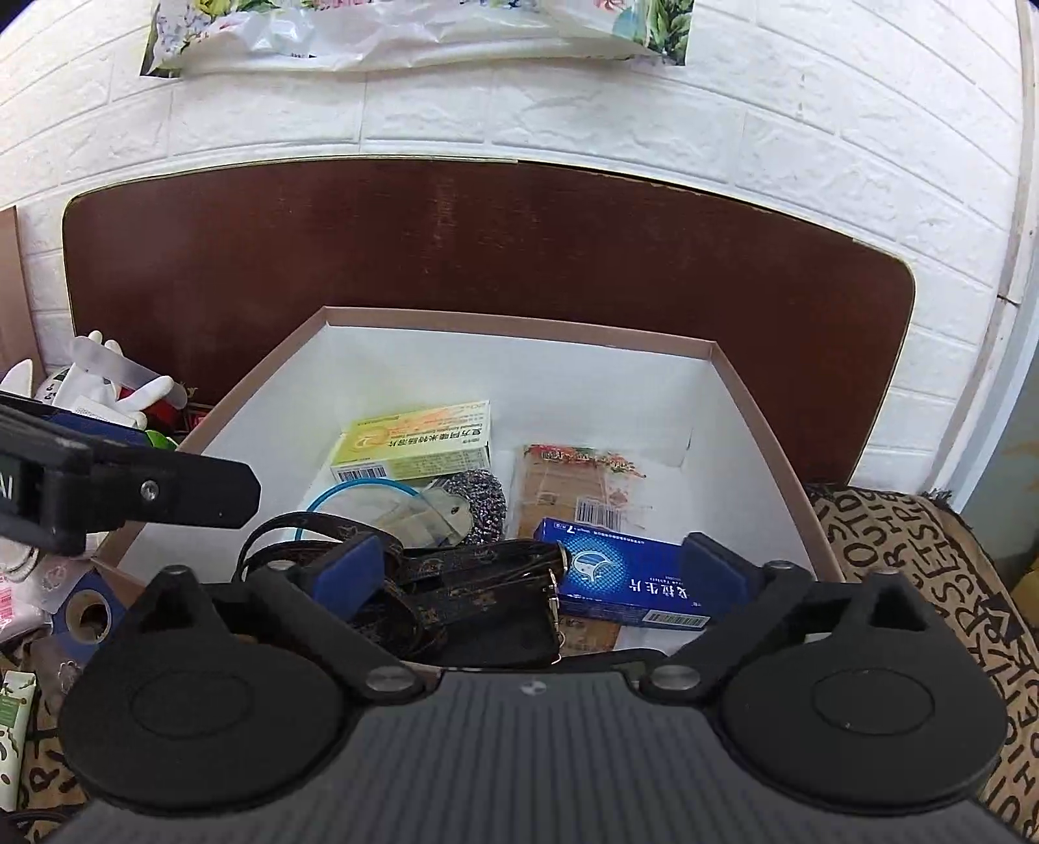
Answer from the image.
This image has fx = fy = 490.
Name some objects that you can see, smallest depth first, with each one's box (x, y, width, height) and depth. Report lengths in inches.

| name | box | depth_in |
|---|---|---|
| blue medicine box | [535, 519, 225, 110] | 10.5 |
| brown wooden headboard | [64, 158, 850, 324] | 13.3 |
| yellow green medicine box | [331, 401, 159, 81] | 13.4 |
| clear plastic packet | [508, 444, 141, 94] | 13.9 |
| white storage box | [99, 308, 742, 274] | 14.5 |

